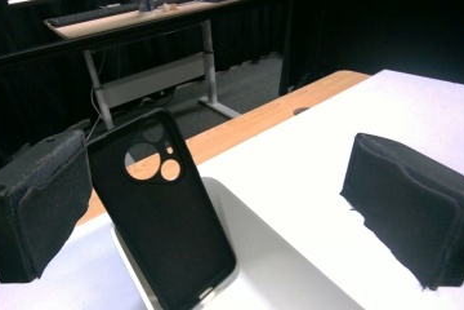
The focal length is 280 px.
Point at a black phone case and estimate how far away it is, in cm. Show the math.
Position in the image: (160, 209)
Edges: (120, 234), (206, 191)
Size in pixels = sqrt((206 - 120)^2 + (234 - 191)^2) = 96 px
Real size: about 7.7 cm
Distance from the camera = focal length * real size / size in pixels = 280 * 7.7 / 96 = 22.5 cm
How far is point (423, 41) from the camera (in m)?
1.149
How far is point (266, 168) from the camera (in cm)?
39.6
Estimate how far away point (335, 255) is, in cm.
27.7
